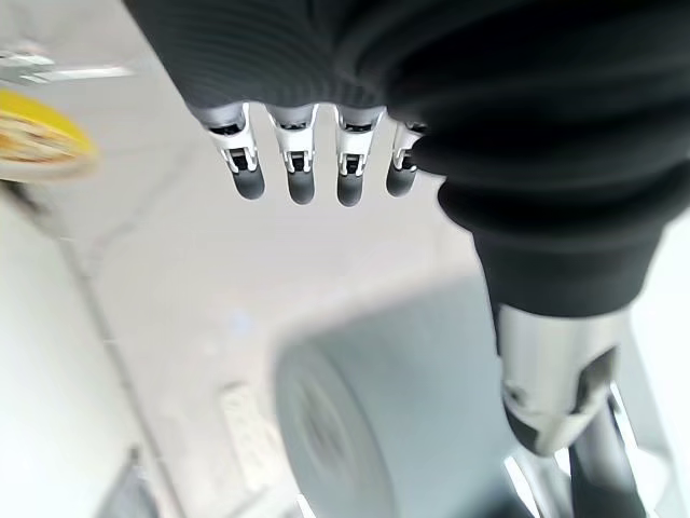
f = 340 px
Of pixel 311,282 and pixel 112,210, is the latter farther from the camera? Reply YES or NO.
NO
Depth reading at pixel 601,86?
1.7 inches
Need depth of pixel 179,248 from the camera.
28.5 inches
